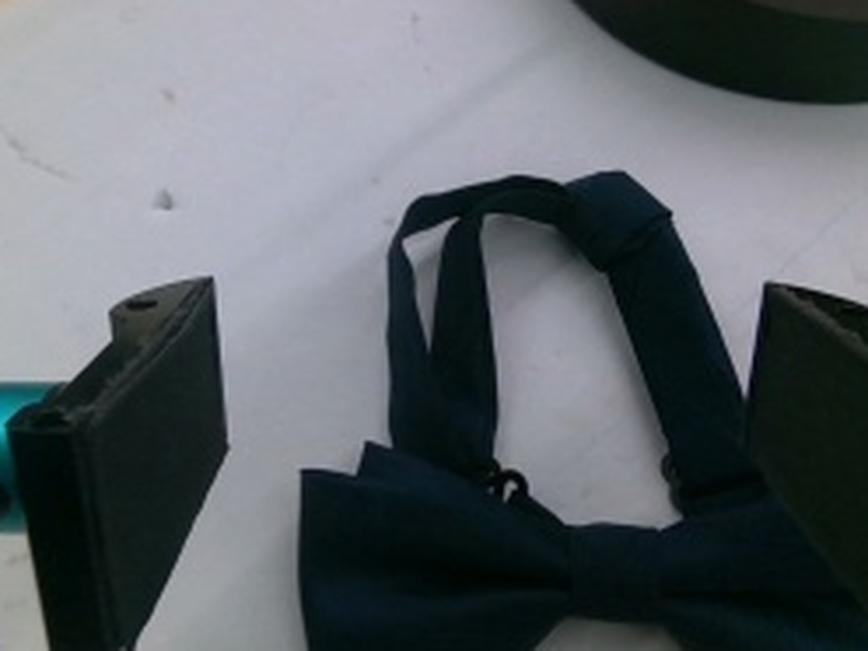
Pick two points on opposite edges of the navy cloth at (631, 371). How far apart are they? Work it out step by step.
Real size: about 9.0 cm
Edges: (631, 180), (631, 621)
Apparent size = 621 - 180 = 441 px
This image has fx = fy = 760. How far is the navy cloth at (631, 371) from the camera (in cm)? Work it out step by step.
Depth = focal length * real size / apparent size = 760 * 9.0 / 441 = 15.5 cm
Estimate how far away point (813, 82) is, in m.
0.182
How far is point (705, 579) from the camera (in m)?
0.133
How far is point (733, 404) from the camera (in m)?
0.154
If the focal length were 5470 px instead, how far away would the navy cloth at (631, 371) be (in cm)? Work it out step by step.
Depth = focal length * real size / apparent size = 5470 * 9.0 / 441 = 111.6 cm
